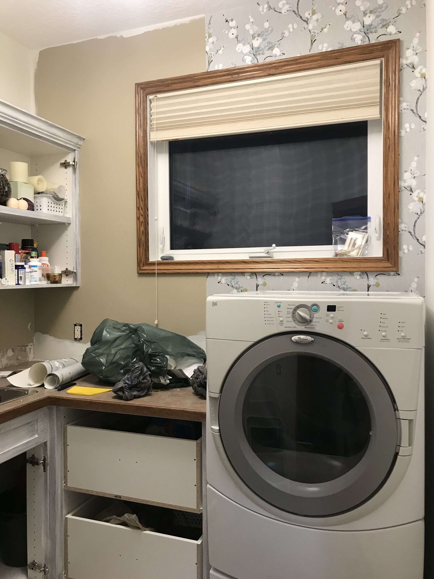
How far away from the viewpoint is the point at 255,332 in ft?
4.10

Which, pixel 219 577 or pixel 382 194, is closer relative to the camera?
pixel 219 577

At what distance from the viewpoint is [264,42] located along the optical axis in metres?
1.90

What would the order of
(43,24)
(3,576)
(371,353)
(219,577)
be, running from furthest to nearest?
(43,24) → (3,576) → (219,577) → (371,353)

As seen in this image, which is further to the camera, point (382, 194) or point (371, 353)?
point (382, 194)

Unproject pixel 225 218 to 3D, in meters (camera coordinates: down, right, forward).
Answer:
(-0.36, 0.04, 2.08)

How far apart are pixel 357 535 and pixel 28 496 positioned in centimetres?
128

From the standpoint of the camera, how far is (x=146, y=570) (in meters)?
1.52

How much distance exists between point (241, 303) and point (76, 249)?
1.29 metres

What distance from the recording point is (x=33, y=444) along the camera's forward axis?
1567 mm

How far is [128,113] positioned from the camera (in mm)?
2125

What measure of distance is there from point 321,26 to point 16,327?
6.96 feet

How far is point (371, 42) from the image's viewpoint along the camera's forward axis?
5.72 feet

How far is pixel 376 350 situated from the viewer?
3.77ft

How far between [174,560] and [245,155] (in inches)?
70.4

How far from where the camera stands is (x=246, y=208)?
2.05 m

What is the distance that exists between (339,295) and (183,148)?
1269mm

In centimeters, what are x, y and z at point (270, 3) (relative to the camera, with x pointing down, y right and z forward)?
(-133, 25, 188)

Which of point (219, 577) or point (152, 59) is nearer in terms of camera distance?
point (219, 577)

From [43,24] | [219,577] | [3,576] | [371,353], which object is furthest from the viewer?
[43,24]

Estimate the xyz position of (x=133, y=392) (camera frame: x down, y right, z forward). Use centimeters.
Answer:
(40, -32, 158)

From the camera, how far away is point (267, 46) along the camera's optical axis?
6.23 feet

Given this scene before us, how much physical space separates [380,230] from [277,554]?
4.43ft
